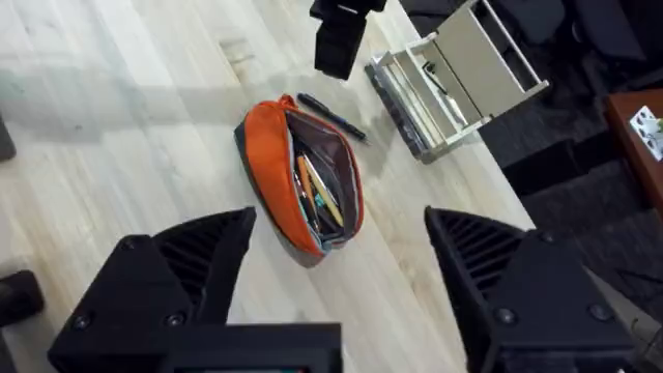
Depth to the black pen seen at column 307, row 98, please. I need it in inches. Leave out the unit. 23.8
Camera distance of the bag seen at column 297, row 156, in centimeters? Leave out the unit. 53.0
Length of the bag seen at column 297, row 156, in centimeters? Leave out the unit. 21.3
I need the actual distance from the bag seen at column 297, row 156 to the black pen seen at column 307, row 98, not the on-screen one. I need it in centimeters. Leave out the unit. 12.2
